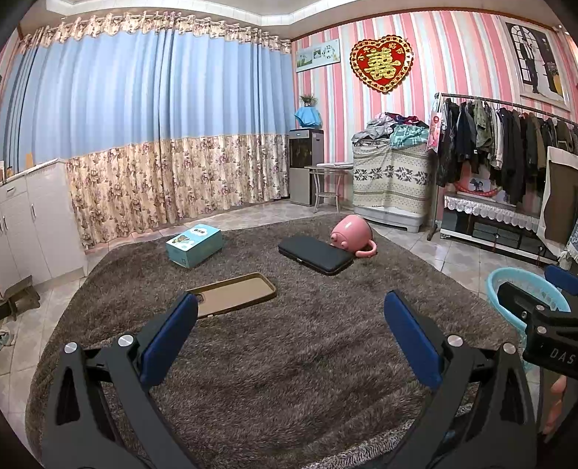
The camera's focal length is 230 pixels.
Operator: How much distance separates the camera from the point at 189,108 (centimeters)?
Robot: The point at 189,108 sits about 202.6 cm away.
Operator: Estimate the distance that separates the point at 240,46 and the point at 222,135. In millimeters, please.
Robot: Straight line: 1280 mm.
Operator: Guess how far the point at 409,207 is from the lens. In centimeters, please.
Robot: The camera is 188.2 cm from the point at 409,207.
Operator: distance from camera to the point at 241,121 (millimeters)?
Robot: It's about 2508 mm away.
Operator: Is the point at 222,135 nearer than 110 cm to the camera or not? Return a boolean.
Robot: False
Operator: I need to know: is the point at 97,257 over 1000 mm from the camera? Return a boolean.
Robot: True
